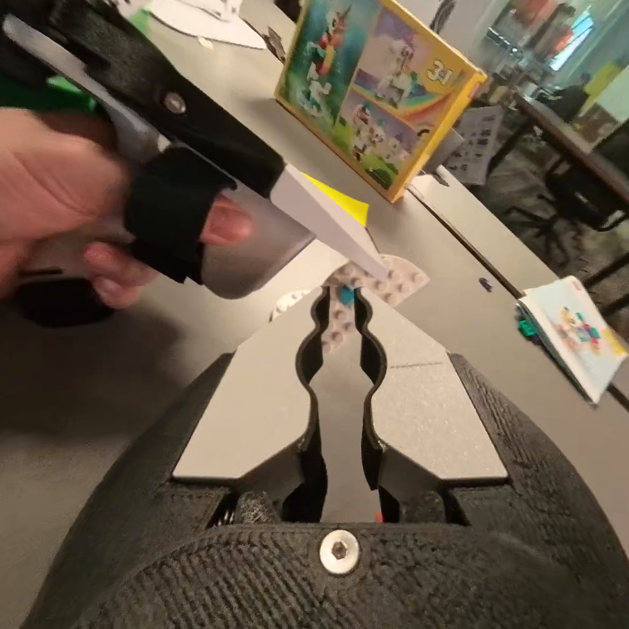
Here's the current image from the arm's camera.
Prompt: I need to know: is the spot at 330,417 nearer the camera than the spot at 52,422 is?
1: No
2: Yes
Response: 1

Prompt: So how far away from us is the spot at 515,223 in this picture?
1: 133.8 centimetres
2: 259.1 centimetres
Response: 2

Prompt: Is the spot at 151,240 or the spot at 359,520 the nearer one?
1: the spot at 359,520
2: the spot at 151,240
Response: 2

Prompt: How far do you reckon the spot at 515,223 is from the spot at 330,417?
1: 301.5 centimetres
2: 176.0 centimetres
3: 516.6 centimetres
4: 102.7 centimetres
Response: 1

